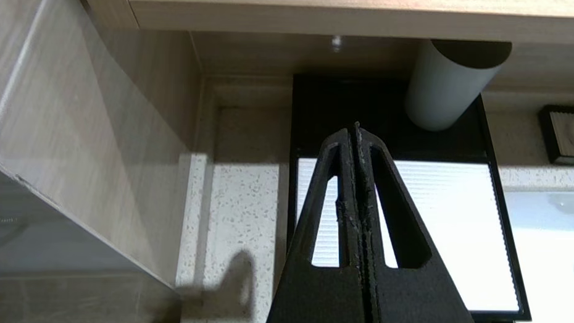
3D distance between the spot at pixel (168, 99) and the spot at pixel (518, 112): 44.6 centimetres
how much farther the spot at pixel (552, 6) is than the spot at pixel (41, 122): 2.7 centimetres
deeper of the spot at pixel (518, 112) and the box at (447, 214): the spot at pixel (518, 112)
